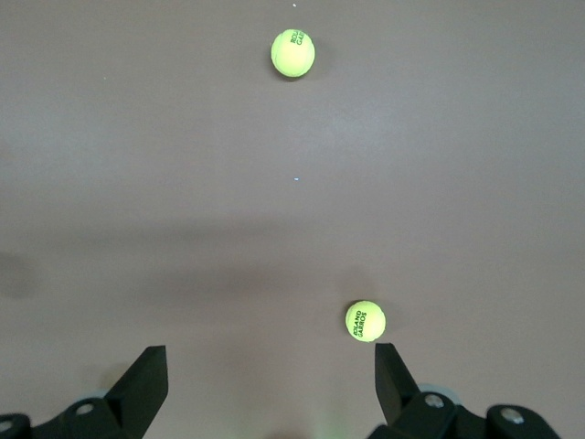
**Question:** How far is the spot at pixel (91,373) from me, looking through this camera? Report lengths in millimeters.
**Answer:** Looks like 671 millimeters.

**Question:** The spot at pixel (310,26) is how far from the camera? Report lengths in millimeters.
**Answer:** It's about 579 millimeters away.

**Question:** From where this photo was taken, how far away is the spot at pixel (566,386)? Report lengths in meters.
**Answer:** 0.676 meters or so.

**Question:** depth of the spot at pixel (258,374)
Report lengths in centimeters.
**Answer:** Roughly 67.2 centimeters from the viewpoint.

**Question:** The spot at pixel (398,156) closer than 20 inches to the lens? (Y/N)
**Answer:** N

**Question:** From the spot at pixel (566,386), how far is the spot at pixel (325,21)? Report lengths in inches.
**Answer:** Just about 31.8 inches.

